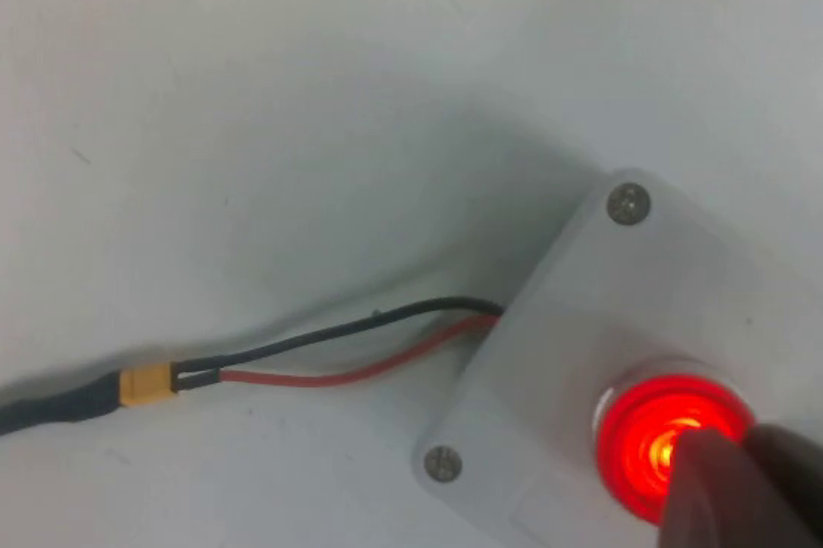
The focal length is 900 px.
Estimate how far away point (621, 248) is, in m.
0.159
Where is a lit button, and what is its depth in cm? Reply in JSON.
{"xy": [660, 433], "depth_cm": 14.7}
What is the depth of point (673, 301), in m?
0.158
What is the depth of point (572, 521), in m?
0.168
